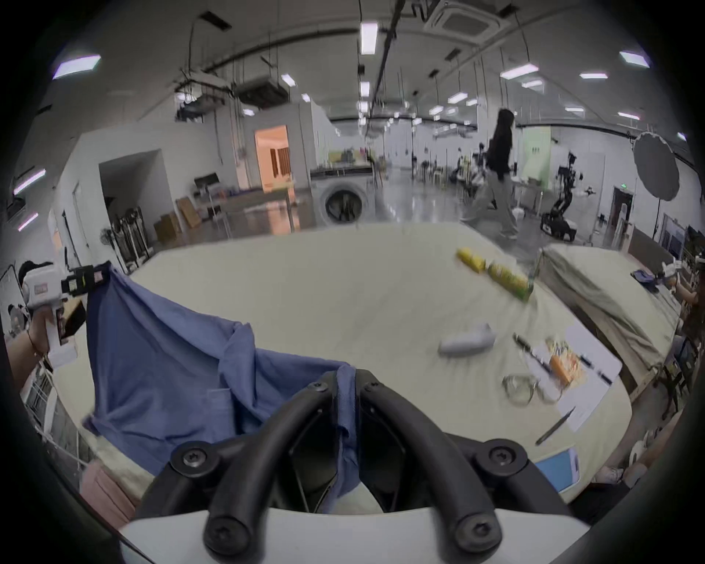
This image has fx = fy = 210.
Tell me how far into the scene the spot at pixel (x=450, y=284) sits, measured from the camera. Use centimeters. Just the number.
54.2

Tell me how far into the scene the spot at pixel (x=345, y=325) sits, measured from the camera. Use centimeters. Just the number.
44.9

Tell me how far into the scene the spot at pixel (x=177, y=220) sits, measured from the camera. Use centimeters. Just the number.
388.4

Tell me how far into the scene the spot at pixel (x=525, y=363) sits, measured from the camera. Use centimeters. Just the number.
30.0

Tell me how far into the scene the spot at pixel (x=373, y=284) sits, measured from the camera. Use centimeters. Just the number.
57.1

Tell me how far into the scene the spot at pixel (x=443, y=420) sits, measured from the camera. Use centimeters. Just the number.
25.4

